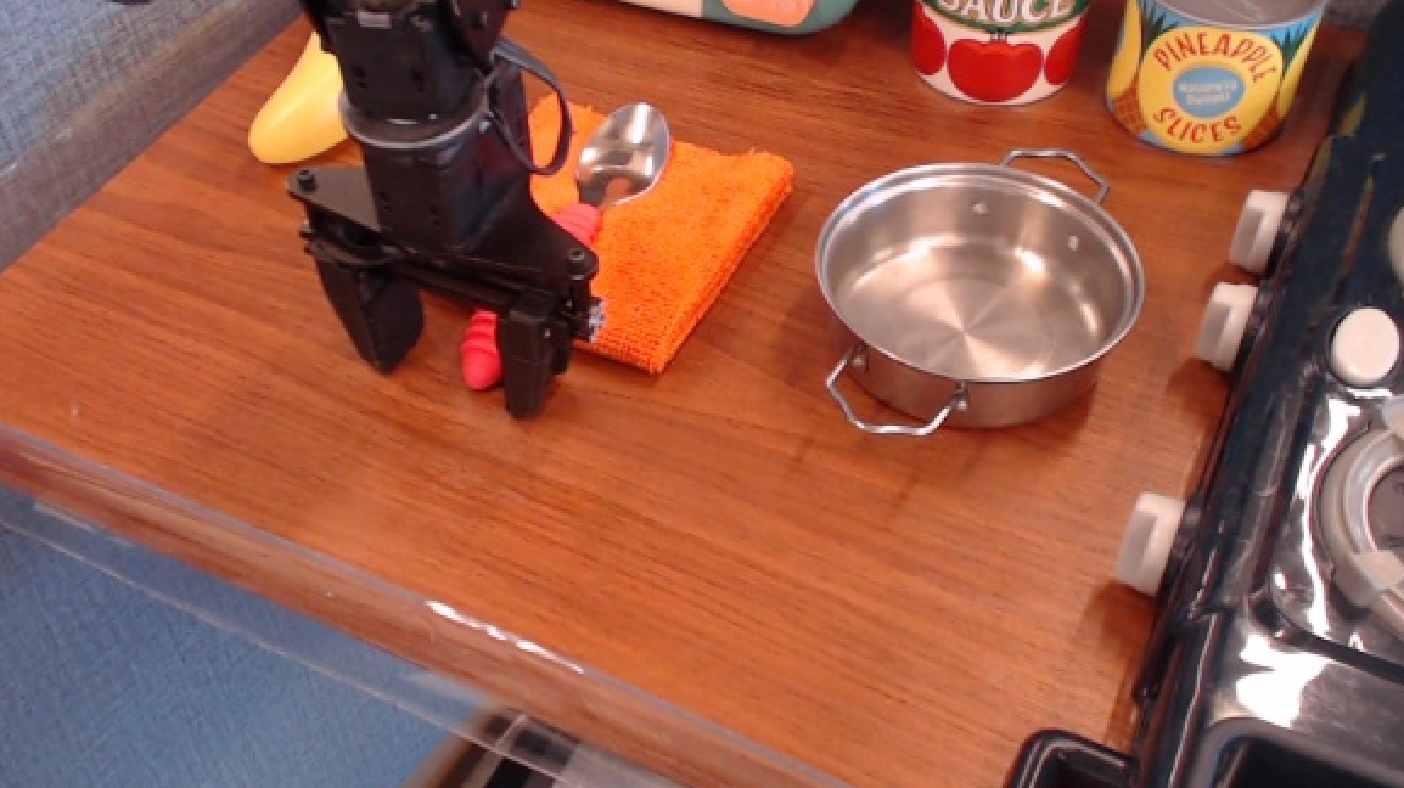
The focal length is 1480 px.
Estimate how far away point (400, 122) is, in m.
0.39
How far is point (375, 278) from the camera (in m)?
0.46
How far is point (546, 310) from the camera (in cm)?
42.4
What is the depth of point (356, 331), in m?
0.47
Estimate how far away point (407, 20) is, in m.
0.37
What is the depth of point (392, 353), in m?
0.48
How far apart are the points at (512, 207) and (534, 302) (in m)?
0.03
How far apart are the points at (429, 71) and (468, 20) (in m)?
0.02
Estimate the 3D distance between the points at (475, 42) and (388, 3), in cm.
2.4
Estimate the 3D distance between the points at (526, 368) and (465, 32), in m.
0.11
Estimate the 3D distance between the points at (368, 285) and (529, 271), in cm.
6.6
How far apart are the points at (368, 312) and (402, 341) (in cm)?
2.7
